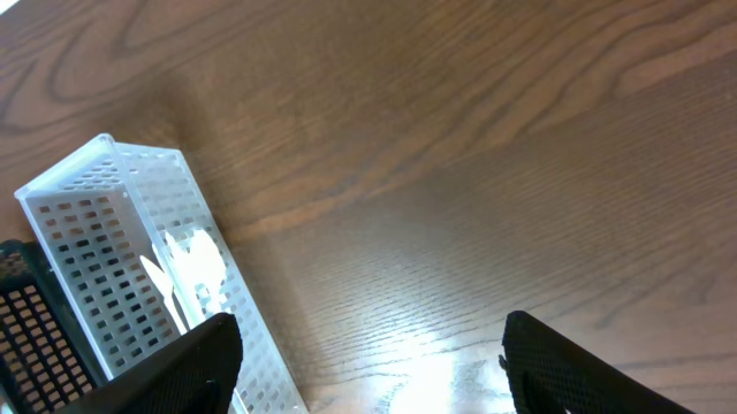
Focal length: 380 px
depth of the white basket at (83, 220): 14.7 inches
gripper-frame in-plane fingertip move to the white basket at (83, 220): 11.3 inches left; 3.9 inches down
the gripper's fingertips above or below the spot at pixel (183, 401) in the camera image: above
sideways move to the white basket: 11.3 inches left
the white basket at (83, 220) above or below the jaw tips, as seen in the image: above
